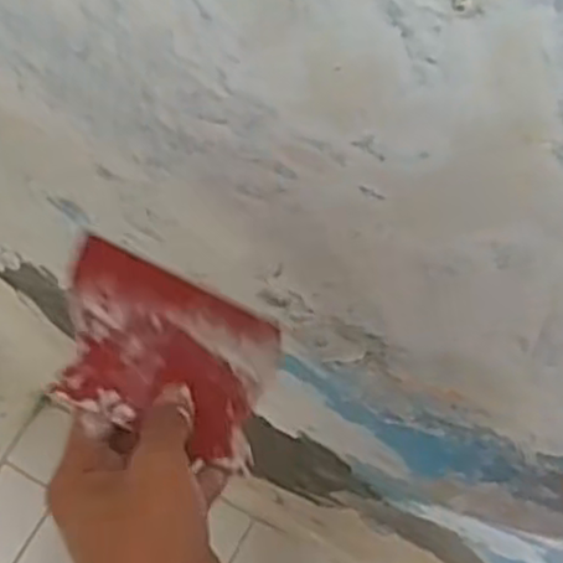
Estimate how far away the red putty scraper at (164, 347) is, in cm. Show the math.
Edges: (68, 291), (269, 380)
Actual span: about 11.4 cm
Span in the image = sqrt((269 - 68)^2 + (380 - 291)^2) = 220 px
Focal length: about 880 px
Distance = focal length * actual span / span in the image = 880 * 11.4 / 220 = 45.6 cm
